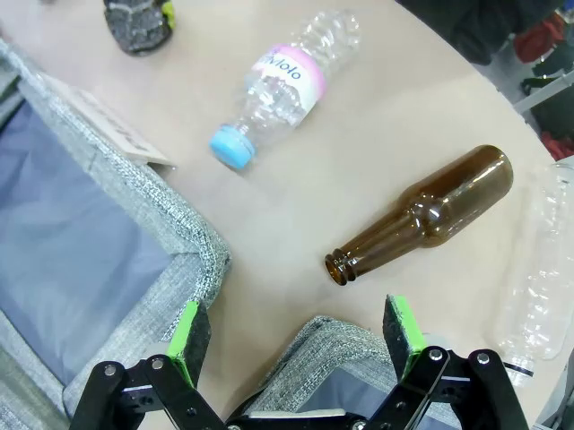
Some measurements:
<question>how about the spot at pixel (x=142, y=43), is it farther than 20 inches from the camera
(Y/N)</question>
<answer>N.</answer>
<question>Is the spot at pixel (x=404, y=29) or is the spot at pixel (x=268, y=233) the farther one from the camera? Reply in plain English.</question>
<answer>The spot at pixel (x=404, y=29) is the more distant one.</answer>
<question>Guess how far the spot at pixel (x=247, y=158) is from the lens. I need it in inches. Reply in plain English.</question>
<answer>Around 9.0 inches.</answer>
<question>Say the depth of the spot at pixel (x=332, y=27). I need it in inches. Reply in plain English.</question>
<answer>11.2 inches from the camera.</answer>
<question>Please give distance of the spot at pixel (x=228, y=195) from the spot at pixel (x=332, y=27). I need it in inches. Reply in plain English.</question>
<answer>About 7.9 inches.</answer>
